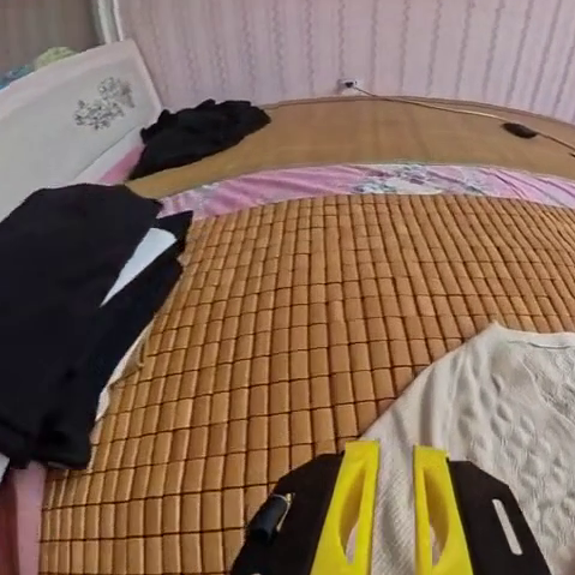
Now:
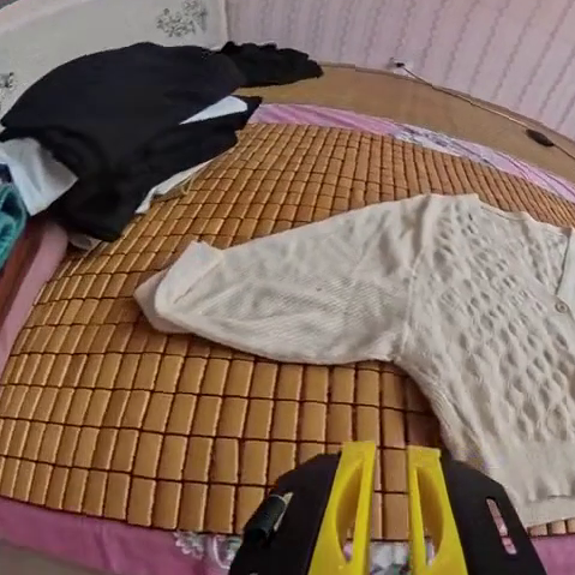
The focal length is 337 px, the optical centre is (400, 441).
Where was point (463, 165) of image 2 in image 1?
[449, 205]
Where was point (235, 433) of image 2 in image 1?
out of view
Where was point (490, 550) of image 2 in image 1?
on the gripper
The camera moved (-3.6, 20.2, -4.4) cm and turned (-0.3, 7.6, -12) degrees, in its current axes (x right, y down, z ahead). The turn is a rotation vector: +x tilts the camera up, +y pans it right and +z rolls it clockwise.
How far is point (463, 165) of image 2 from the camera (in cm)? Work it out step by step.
Match in image 1: (449, 205)
Lens distortion: too large to triangulate
Depth by eye ≈ 62.6 cm
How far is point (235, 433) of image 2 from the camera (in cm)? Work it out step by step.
Match in image 1: out of view, so can't triangulate
Depth by eye ≈ 27.6 cm
